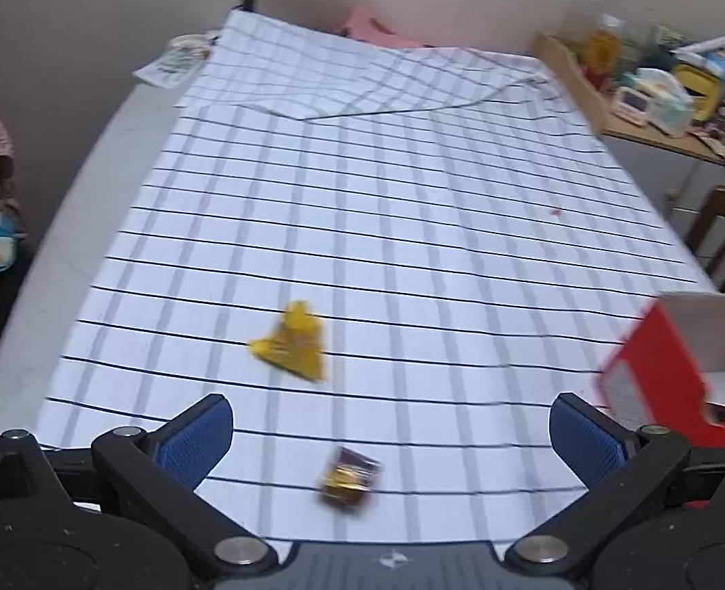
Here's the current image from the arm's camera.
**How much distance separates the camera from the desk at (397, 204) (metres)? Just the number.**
0.560

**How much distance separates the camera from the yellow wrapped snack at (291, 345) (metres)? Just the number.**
0.365

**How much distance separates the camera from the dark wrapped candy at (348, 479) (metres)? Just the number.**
0.301

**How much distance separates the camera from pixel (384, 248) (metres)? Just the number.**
0.502

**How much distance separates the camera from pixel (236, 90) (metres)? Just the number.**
0.688

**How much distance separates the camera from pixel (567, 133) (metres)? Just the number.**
0.797

